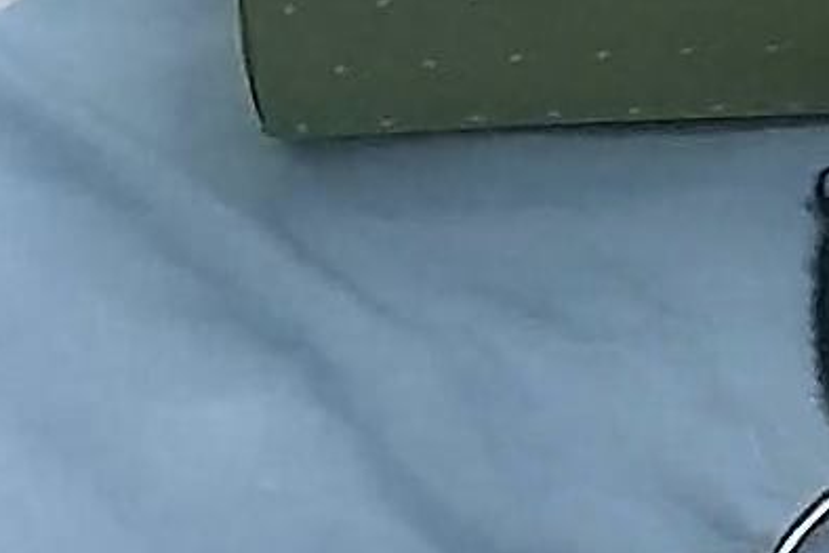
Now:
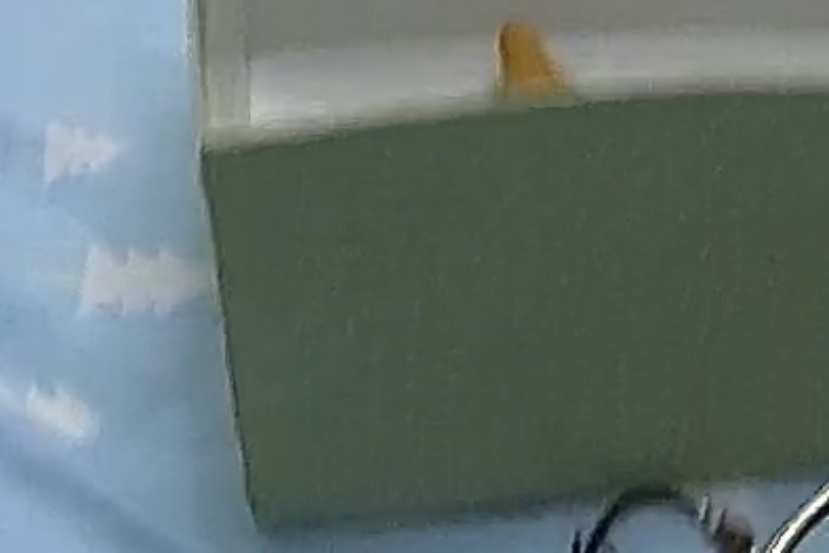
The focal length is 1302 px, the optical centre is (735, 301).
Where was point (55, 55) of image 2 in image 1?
out of view
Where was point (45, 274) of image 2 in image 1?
out of view
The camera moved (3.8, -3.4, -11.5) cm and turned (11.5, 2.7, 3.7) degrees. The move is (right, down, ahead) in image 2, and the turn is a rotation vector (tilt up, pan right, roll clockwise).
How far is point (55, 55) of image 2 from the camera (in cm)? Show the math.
In image 1: out of view, so can't triangulate
Depth ≈ 36.6 cm
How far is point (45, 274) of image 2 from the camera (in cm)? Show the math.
In image 1: out of view, so can't triangulate
Depth ≈ 30.7 cm
